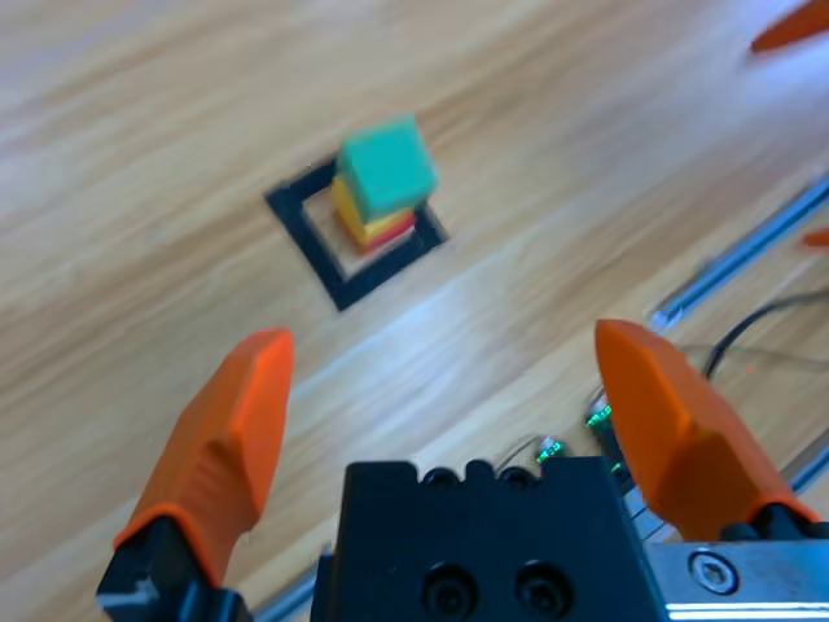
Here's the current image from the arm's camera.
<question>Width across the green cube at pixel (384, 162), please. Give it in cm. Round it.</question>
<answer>5 cm</answer>
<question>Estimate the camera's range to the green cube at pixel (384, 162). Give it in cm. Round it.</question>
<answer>26 cm</answer>
